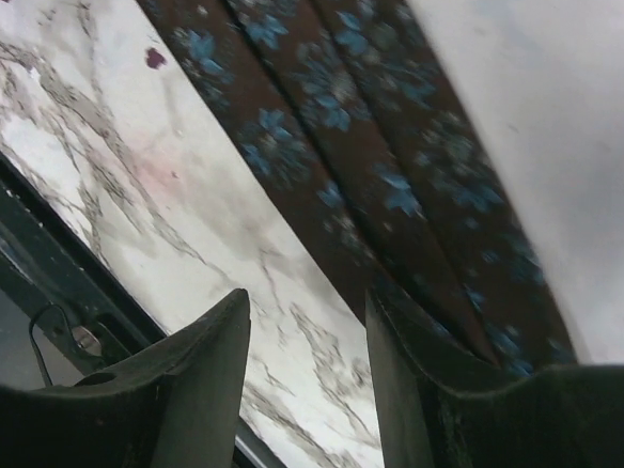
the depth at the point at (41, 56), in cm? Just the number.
18.9

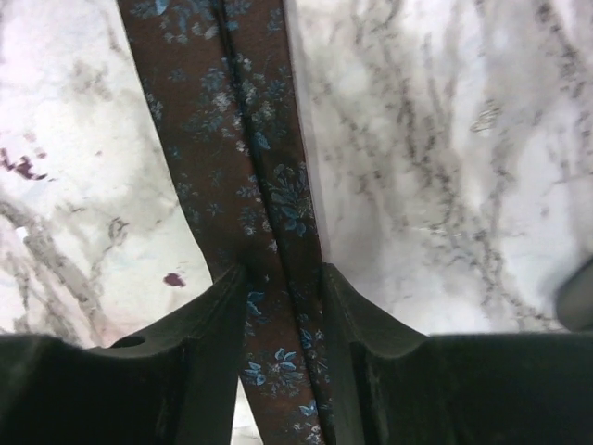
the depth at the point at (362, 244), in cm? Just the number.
14.4

